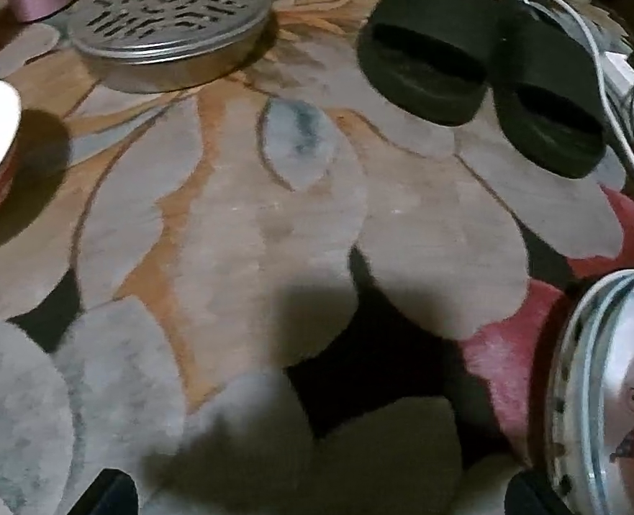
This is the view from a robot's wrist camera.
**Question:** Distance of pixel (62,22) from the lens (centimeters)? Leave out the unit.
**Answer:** 29.3

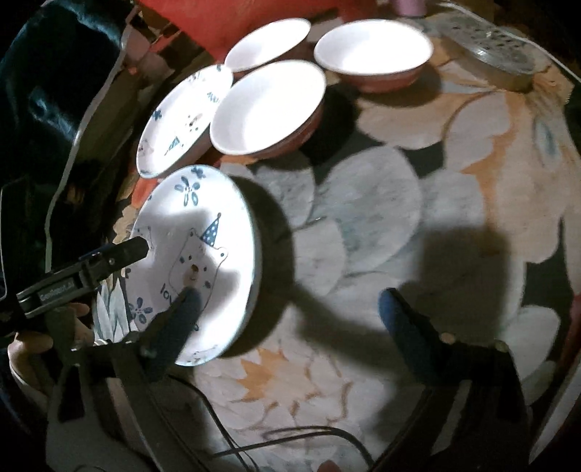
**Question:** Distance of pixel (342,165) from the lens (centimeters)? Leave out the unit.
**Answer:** 17.6

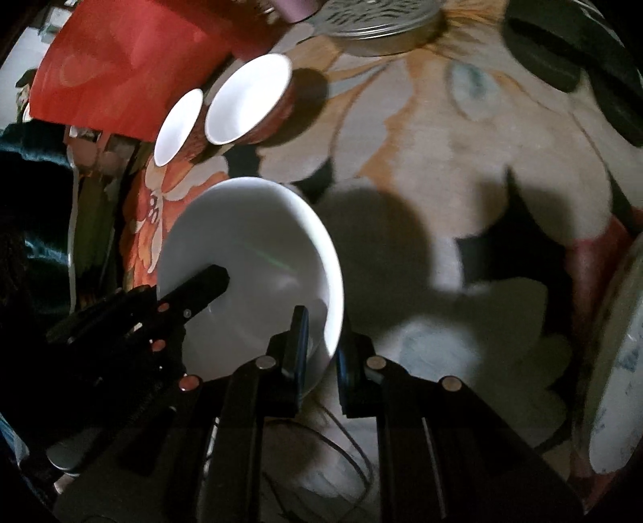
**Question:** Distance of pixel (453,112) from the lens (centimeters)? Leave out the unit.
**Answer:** 15.2

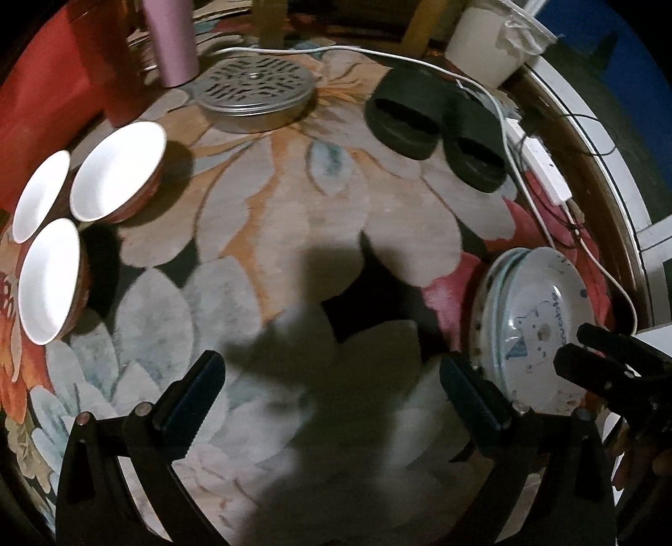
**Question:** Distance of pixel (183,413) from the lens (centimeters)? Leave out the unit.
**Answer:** 7.0

